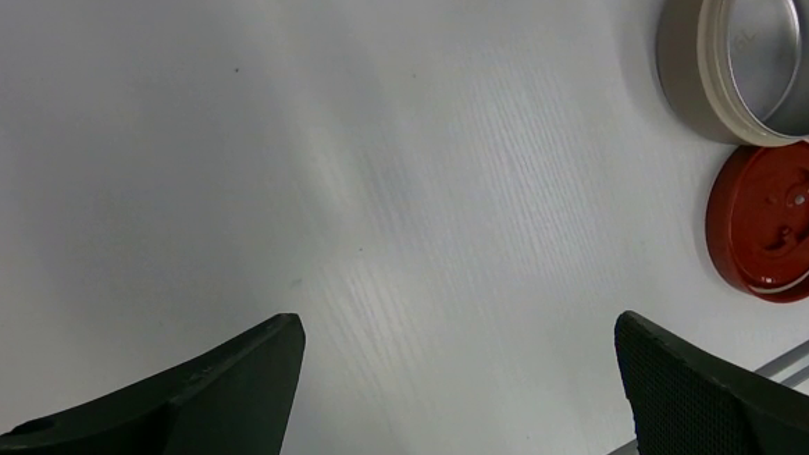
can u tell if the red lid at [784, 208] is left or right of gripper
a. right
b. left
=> a
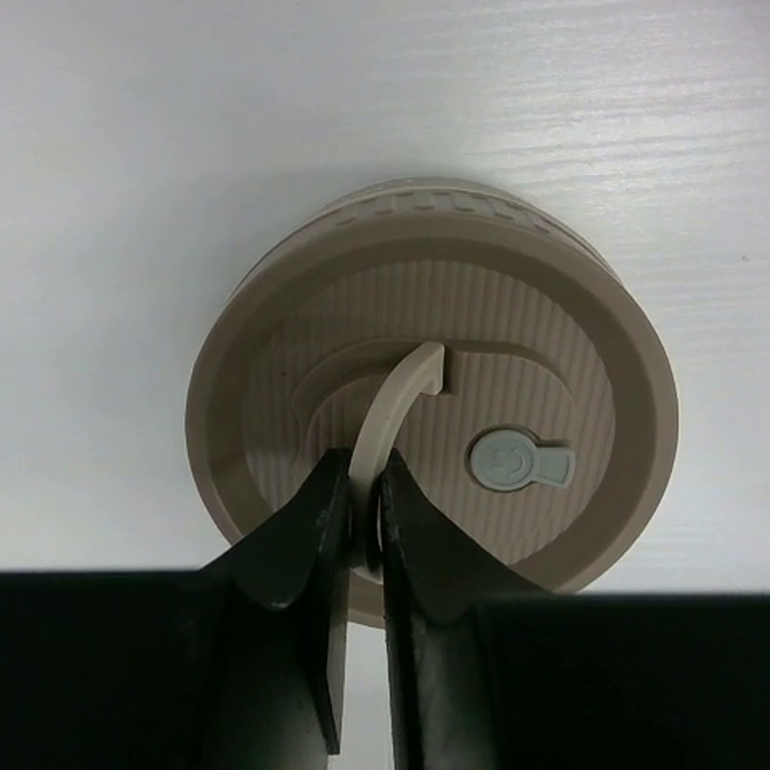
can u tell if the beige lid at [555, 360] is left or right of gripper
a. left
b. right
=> b
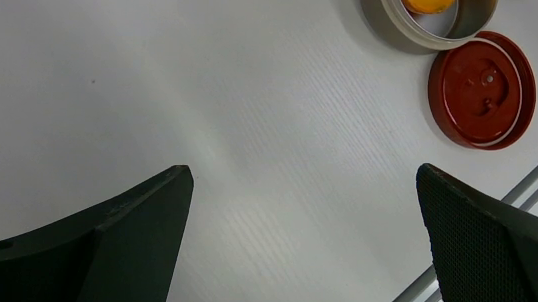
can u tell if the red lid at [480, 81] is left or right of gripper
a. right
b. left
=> a
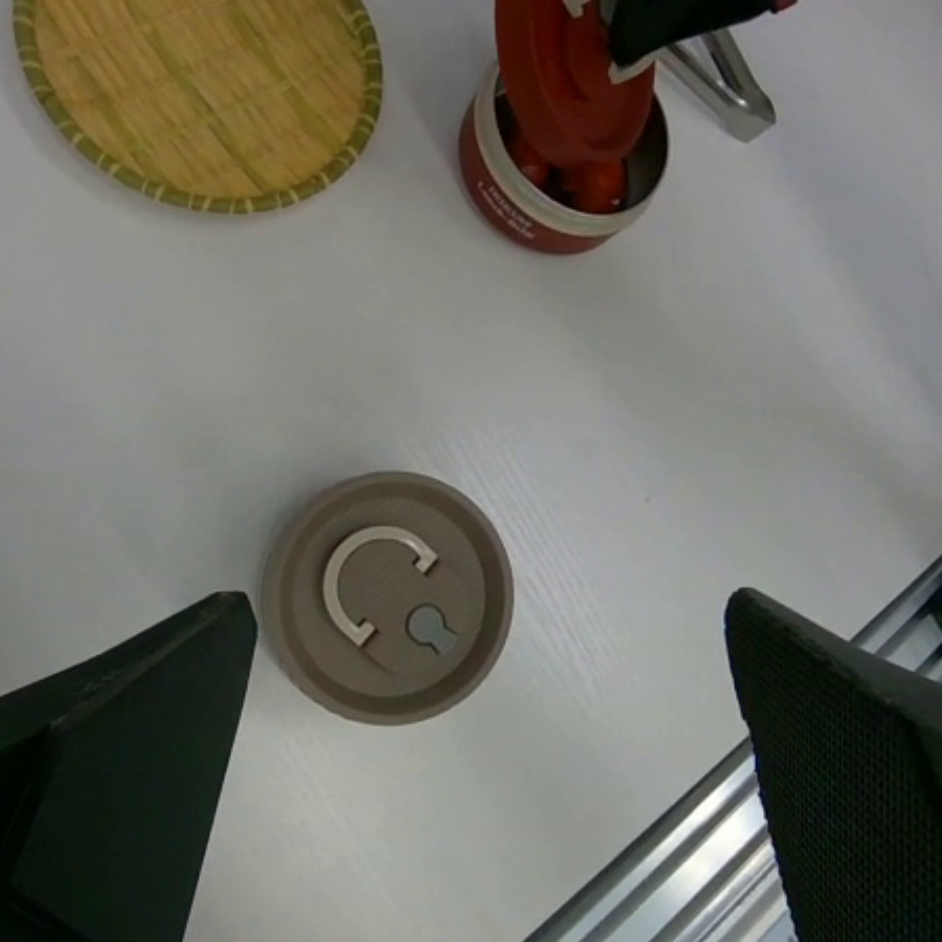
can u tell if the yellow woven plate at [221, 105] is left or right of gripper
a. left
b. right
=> a
